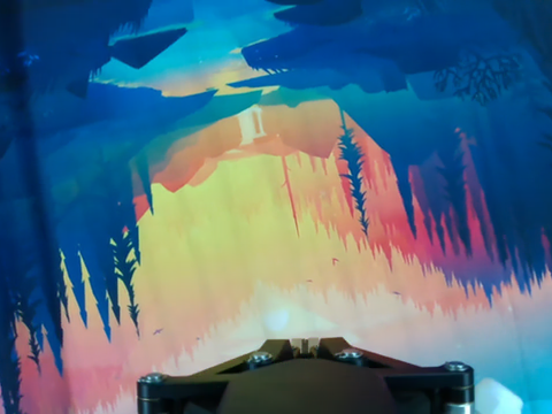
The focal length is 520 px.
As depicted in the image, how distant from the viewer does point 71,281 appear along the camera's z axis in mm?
456

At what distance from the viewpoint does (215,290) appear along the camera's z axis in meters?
0.453

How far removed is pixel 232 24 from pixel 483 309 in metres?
0.333

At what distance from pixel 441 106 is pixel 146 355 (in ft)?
1.100

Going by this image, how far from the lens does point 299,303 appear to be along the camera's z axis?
17.73 inches

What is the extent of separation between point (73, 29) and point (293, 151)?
0.218 m

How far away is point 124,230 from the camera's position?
18.01 inches

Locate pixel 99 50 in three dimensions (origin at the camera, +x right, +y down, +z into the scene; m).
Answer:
(-0.153, -0.136, 0.465)

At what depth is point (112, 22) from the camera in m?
0.466

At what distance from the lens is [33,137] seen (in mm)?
463

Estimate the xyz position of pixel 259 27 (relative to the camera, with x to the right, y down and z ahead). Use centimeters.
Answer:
(-1.4, -15.8, 46.2)

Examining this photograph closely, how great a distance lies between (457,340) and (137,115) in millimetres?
341

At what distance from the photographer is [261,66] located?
0.461m

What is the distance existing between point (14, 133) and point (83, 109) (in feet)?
0.199

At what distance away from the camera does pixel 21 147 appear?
460mm

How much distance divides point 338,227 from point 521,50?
0.226 meters

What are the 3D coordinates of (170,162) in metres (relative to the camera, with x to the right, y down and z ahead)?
(-0.091, -0.038, 0.459)

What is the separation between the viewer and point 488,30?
1.489ft
